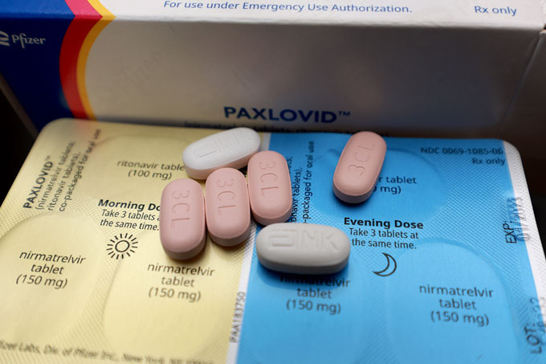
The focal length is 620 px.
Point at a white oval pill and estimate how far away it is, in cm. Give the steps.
Pixel: (303, 248)
Edge pixels: (256, 245), (350, 251)
Span in pixels = sqrt((350 - 256)^2 + (251 - 245)^2) = 94 px
Physical span: about 1.7 cm
Depth = focal length * physical span / span in pixels = 620 * 1.7 / 94 = 11.2 cm
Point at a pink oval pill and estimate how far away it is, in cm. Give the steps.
Pixel: (182, 218)
Edge pixels: (181, 259), (183, 178)
Span in pixels = sqrt((183 - 181)^2 + (259 - 178)^2) = 81 px
Physical span: about 1.5 cm
Depth = focal length * physical span / span in pixels = 620 * 1.5 / 81 = 11.5 cm
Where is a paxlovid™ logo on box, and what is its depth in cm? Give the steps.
Pixel: (283, 114)
Edge pixels: (224, 112), (349, 116)
Span in pixels = sqrt((349 - 224)^2 + (116 - 112)^2) = 125 px
Physical span: about 2.8 cm
Depth = focal length * physical span / span in pixels = 620 * 2.8 / 125 = 13.9 cm
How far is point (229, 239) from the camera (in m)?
0.12
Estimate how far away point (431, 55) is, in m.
0.12
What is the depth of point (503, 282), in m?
0.11
